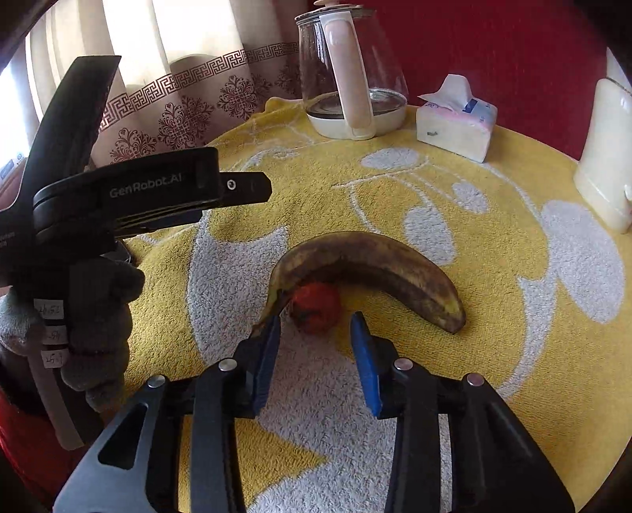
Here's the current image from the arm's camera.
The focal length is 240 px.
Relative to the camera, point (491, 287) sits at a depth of 5.0 in.
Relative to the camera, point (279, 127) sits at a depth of 13.8 in.
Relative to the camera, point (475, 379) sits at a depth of 2.5 in.
